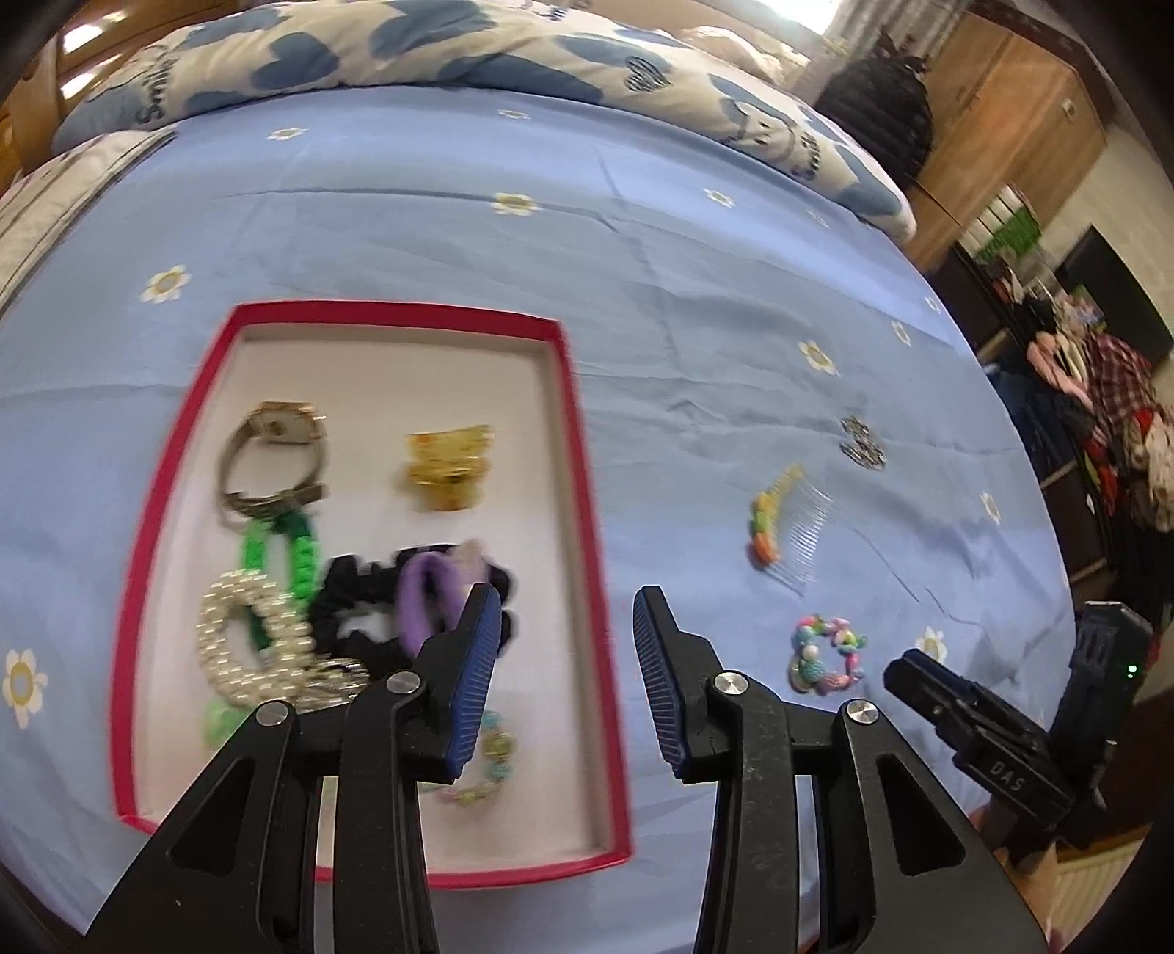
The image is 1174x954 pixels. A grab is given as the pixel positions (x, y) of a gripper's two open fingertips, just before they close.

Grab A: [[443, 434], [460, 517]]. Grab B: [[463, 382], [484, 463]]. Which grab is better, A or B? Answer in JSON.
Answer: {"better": "A", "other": "finger_hits_object"}

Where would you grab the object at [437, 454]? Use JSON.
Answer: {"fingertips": [[441, 428], [465, 523]]}

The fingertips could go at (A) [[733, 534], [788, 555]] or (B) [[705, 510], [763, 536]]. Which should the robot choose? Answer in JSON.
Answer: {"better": "A", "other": "slips"}

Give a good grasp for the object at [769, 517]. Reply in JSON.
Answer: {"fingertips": [[736, 532], [786, 553]]}

